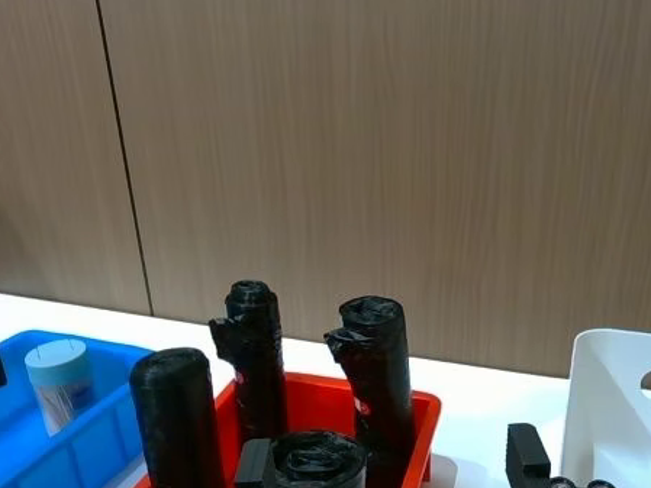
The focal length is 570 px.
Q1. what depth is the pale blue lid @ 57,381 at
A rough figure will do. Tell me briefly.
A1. Along the camera's viewing axis, the pale blue lid @ 57,381 is 20 in out.

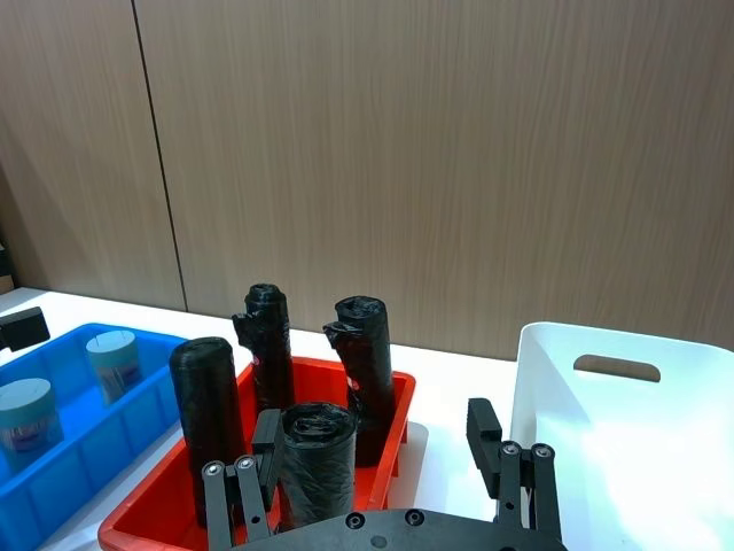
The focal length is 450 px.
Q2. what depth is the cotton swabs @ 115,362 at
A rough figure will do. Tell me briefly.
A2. Along the camera's viewing axis, the cotton swabs @ 115,362 is 19 in out.

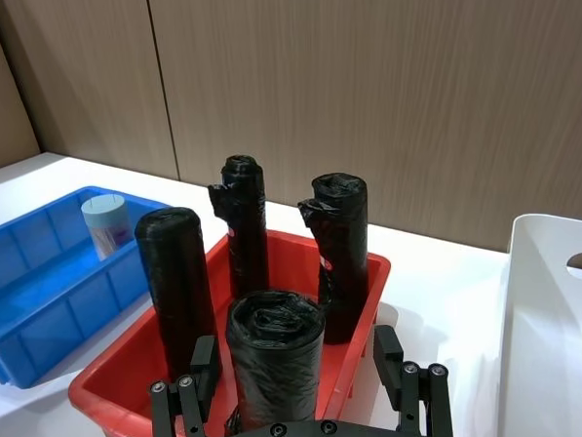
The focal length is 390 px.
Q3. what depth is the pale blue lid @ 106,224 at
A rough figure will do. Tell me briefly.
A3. Along the camera's viewing axis, the pale blue lid @ 106,224 is 18 in out.

